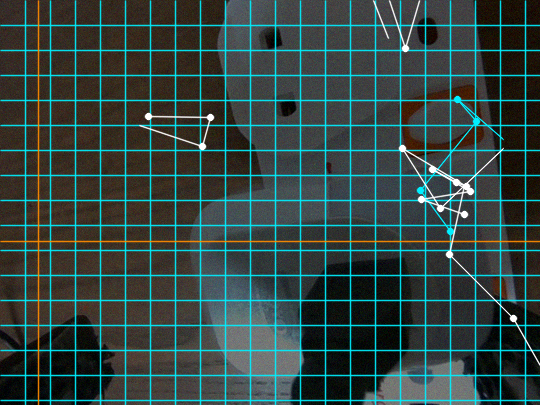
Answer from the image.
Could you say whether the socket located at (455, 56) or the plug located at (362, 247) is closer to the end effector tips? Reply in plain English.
The plug — that one's closer.

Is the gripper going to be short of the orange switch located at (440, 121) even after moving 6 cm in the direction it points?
No.

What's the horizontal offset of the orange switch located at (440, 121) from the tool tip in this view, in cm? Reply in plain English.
4.6 cm to the right to line up with the orange switch located at (440, 121).

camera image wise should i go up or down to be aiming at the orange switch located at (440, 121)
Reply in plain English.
Nudge it up.

